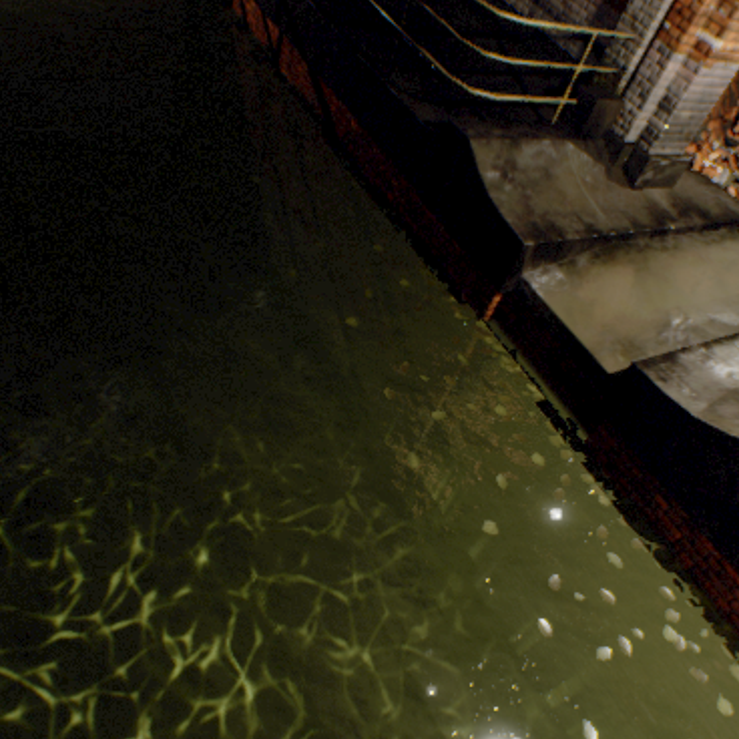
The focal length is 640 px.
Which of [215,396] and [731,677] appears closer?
[731,677]

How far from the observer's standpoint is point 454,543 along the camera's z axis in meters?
8.75

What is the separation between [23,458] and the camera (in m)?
9.24

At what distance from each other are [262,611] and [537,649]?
3.59m

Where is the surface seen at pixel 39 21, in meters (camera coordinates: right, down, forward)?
(-5.41, -5.68, 11.46)

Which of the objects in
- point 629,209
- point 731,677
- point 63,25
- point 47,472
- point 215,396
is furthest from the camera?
point 63,25

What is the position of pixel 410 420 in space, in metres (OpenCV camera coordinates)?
(0.60, 0.75, 8.98)

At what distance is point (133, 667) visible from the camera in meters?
7.68

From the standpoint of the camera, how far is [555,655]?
722 centimetres

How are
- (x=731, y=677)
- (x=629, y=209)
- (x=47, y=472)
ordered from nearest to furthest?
(x=731, y=677), (x=629, y=209), (x=47, y=472)

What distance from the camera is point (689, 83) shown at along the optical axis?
720cm

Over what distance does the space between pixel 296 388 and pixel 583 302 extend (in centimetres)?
529

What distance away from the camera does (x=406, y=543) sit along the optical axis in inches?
351

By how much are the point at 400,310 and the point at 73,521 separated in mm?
5189

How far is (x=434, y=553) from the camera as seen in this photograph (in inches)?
343

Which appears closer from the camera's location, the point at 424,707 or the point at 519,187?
the point at 519,187

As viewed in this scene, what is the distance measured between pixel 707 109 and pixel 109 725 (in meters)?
9.96

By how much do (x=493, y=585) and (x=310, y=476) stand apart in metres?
3.16

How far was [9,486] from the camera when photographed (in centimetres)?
876

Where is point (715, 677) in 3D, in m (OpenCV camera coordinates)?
(3.14, 2.79, 5.42)

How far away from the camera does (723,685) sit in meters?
5.37

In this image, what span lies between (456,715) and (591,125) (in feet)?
24.0

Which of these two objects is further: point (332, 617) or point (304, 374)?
point (304, 374)
